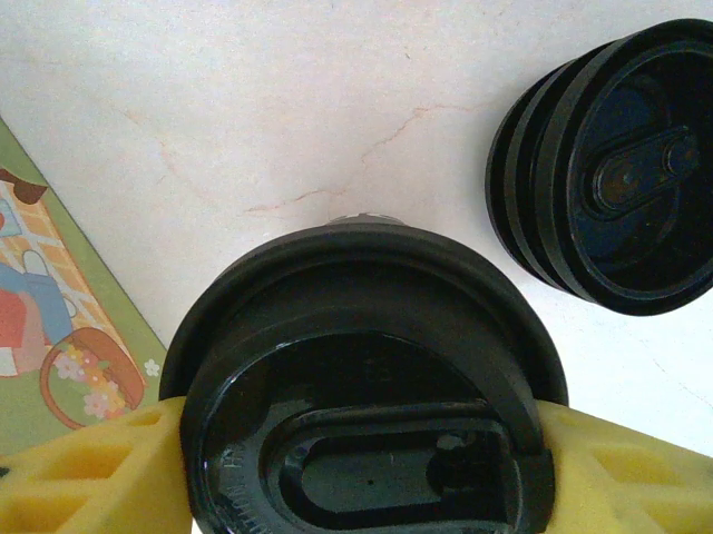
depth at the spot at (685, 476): 65 millimetres.
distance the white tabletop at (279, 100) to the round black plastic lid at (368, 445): 144 millimetres.
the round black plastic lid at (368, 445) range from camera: 80 millimetres.
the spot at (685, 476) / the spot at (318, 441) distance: 58 millimetres.
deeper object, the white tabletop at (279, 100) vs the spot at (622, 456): The white tabletop at (279, 100).
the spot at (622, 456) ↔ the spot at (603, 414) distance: 167 millimetres.
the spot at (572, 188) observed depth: 126 millimetres.
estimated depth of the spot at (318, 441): 79 millimetres.
